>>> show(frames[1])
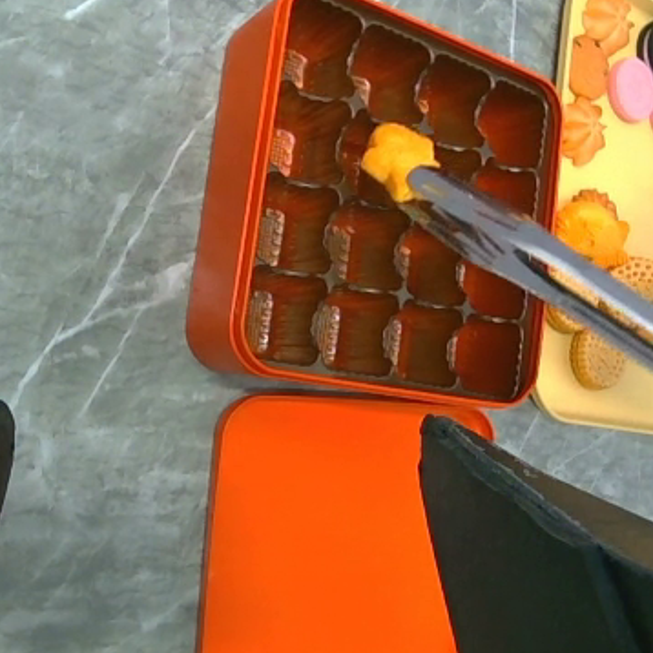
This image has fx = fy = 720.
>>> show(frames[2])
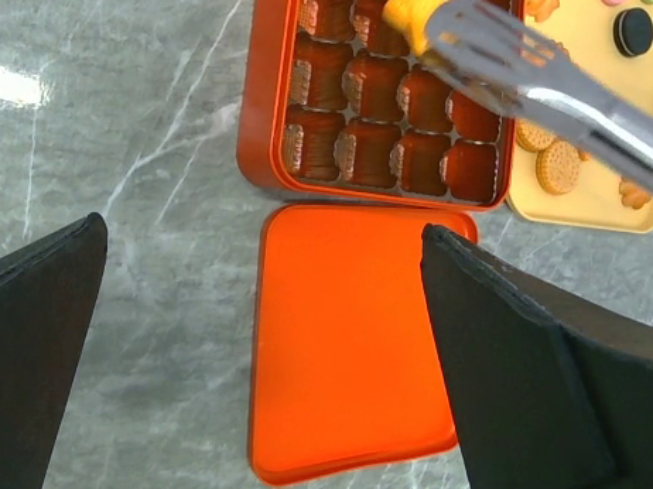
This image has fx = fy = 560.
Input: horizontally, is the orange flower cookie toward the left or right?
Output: right
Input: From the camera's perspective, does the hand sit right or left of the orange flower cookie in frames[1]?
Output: left
